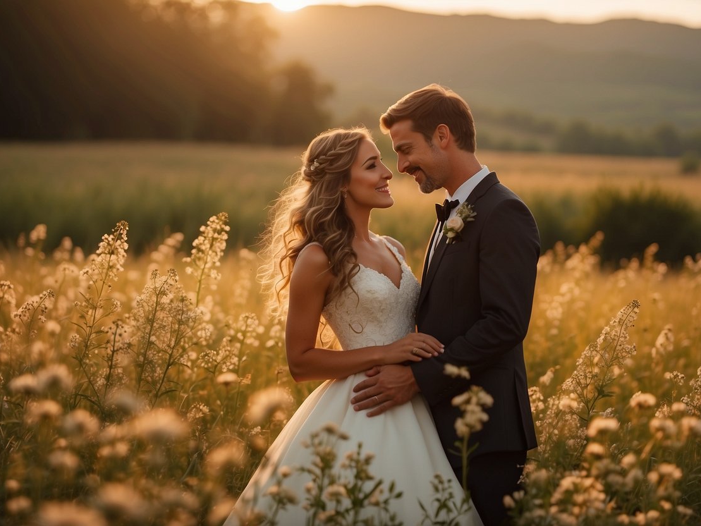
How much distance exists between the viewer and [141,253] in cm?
1555

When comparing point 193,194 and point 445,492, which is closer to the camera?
point 445,492

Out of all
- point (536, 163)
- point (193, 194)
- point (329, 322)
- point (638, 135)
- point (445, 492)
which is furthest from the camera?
point (638, 135)

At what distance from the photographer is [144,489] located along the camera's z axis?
2.59 meters

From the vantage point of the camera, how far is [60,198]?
1713 cm

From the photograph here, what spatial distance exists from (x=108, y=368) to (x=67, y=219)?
42.9ft

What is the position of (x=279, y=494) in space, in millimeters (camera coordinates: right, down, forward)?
(-241, 787, 2377)

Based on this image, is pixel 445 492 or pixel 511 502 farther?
pixel 445 492

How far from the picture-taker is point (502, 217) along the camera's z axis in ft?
11.9

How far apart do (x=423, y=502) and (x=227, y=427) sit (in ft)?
4.77

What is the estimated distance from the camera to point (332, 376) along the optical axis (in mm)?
3893

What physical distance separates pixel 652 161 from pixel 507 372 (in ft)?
178

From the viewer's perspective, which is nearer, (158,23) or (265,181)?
(265,181)

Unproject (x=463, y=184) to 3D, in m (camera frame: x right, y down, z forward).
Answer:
(0.65, -0.46, 4.05)

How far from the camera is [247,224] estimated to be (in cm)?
1725

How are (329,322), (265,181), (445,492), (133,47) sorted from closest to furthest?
(445,492)
(329,322)
(265,181)
(133,47)

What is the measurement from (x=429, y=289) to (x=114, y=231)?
1.86m

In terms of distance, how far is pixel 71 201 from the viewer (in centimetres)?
1688

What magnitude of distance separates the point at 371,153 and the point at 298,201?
0.55m

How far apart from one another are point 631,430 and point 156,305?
3432 mm

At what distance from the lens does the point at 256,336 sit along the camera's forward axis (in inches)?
264

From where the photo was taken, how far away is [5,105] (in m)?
41.8

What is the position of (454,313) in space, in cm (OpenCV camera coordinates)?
(56, 27, 373)
